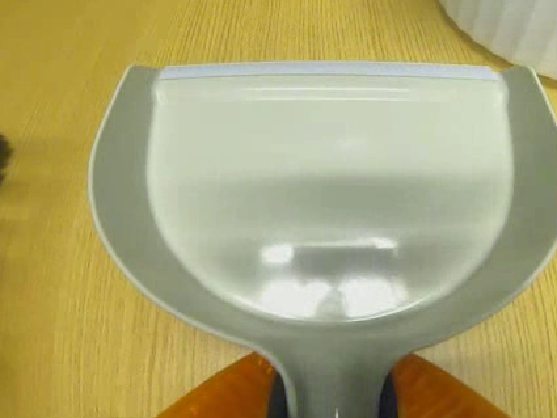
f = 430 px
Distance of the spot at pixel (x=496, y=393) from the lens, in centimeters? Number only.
16.9

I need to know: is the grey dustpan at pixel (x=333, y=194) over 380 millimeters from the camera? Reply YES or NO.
NO.

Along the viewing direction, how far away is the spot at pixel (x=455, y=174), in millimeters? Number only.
171

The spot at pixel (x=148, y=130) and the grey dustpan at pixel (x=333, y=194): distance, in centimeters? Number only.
9.4

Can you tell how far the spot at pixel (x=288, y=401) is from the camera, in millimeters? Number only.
110

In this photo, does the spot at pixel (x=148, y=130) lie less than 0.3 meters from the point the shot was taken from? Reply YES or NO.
YES.

